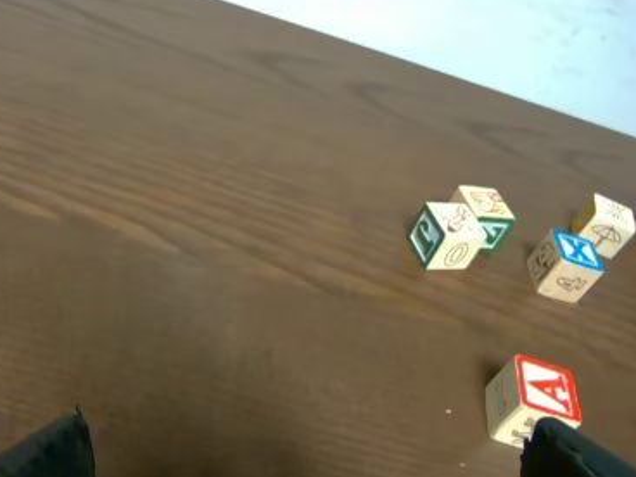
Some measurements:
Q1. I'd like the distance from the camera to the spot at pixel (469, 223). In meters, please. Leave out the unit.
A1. 0.331

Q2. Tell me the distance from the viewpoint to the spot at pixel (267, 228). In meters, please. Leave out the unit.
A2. 0.321

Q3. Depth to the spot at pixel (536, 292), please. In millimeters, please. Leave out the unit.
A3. 355

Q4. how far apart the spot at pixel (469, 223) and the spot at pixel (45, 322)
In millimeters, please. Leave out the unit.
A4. 230

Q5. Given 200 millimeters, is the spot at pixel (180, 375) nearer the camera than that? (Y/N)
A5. N.

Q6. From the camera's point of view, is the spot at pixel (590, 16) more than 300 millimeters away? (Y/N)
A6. Y.

